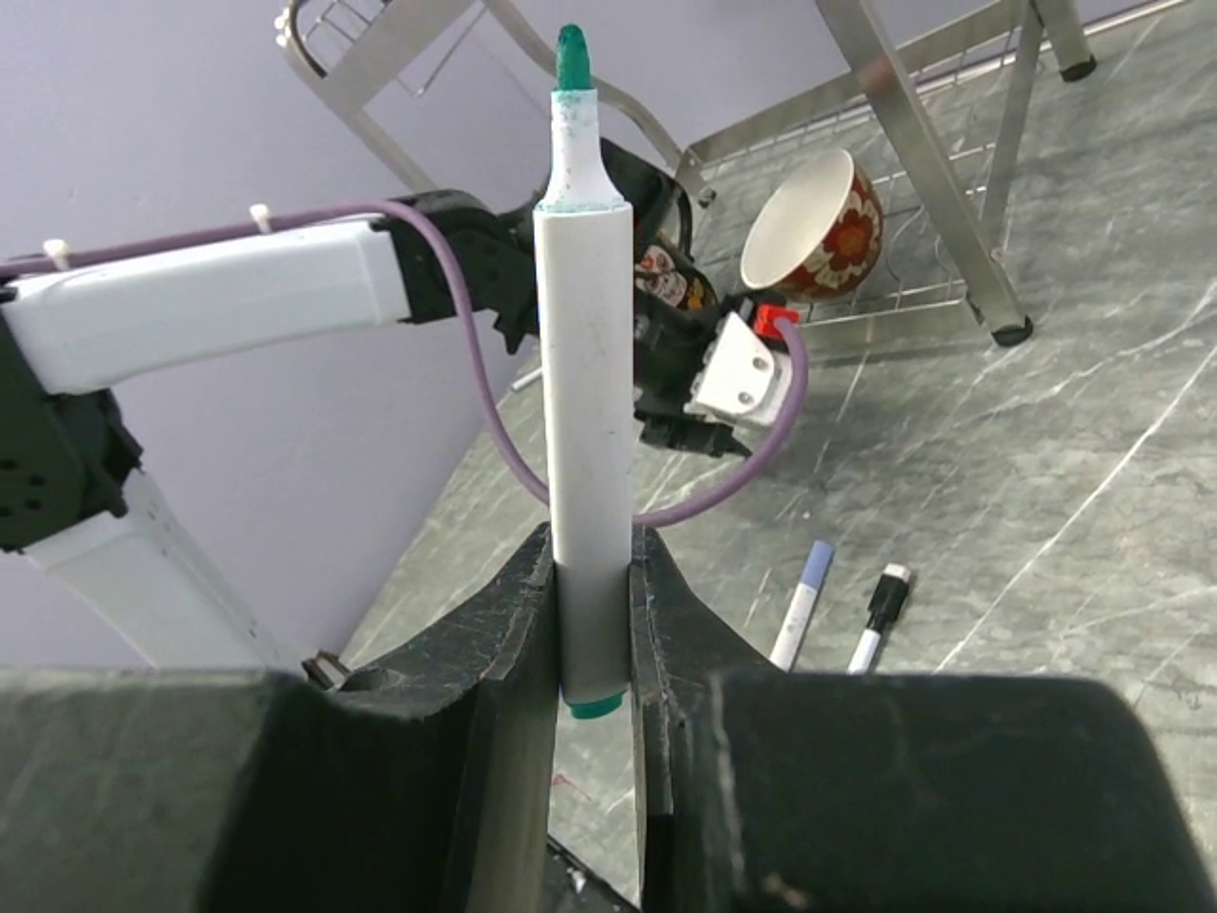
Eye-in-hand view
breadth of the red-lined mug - 0.097 m
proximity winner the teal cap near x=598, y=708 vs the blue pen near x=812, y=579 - the teal cap
